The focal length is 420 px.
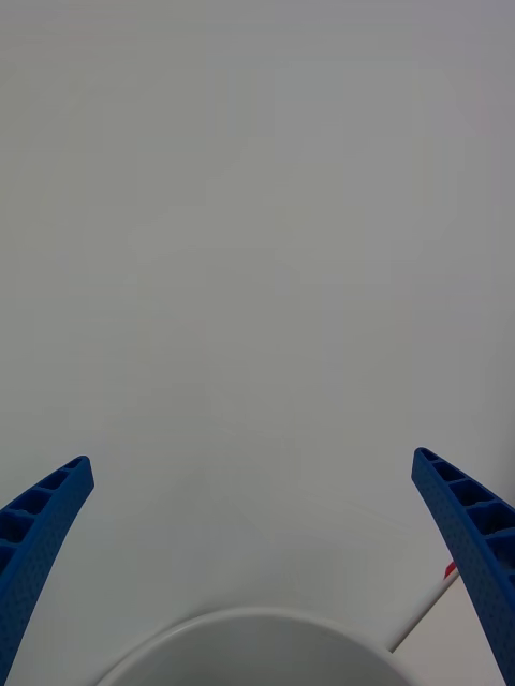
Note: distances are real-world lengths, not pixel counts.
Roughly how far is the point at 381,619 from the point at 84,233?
464 millimetres

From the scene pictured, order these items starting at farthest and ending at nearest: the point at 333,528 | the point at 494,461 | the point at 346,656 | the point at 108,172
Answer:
the point at 494,461 → the point at 333,528 → the point at 346,656 → the point at 108,172

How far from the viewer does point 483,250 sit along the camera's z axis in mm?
401

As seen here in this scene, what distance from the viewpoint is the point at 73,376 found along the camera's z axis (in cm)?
18.7

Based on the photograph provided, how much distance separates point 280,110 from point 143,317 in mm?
134

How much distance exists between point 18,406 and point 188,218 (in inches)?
4.50

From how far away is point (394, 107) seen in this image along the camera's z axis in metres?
0.281

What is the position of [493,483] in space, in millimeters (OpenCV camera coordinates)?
(316, 185, 557)

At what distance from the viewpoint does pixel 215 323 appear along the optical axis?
0.228 metres

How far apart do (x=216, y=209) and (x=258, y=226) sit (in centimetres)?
2.8

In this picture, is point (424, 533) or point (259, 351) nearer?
point (259, 351)

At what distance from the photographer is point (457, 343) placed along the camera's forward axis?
40.6cm

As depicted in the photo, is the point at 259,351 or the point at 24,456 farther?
the point at 259,351

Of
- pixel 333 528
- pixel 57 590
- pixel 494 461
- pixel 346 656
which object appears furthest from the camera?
pixel 494 461

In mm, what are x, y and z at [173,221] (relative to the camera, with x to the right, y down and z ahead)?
(-39, -59, 201)

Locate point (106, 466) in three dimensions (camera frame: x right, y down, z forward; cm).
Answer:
(-7.4, 6.0, 20.7)

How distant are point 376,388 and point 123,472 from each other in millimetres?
208

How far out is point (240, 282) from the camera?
232 millimetres

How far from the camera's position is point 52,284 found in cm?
17.3

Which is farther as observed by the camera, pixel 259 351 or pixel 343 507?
pixel 343 507

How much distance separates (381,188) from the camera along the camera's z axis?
289 mm

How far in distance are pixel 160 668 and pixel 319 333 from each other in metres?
0.223

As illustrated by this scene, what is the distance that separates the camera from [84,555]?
0.209m
